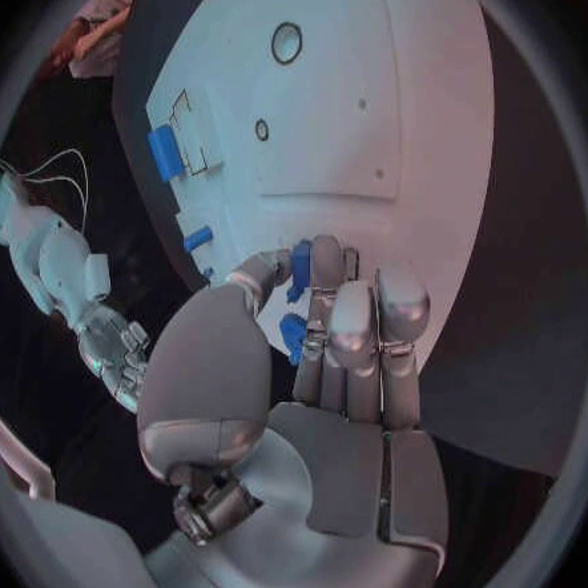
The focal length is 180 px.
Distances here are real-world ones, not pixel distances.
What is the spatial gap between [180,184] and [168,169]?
0.05m

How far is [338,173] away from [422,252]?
0.06 metres

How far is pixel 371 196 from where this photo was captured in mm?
98

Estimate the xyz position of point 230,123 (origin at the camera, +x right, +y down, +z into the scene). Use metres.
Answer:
(-0.053, -0.119, 0.124)

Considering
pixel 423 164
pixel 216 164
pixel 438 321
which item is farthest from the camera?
pixel 216 164

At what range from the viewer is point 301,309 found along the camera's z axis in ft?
0.69

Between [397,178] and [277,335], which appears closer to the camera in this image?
[397,178]

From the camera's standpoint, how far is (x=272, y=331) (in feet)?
0.96

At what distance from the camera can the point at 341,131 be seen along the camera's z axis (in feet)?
0.27

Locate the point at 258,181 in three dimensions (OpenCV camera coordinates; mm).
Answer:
(-28, -74, 136)

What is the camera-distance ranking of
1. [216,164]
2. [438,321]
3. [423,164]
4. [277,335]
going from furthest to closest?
[277,335], [216,164], [438,321], [423,164]

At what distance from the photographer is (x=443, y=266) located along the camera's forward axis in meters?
0.09

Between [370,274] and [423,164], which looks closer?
[423,164]

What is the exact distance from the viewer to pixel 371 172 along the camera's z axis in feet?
0.28

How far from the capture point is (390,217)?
0.10 meters

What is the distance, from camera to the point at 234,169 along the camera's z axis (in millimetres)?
151

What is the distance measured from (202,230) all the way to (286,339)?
6.22 inches

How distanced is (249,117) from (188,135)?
8.5cm

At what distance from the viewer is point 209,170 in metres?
0.17

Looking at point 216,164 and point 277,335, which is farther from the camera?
point 277,335

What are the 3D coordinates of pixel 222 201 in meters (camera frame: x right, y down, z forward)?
(-0.081, -0.086, 0.188)

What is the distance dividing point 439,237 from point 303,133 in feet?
0.31

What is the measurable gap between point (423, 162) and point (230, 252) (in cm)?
21.5
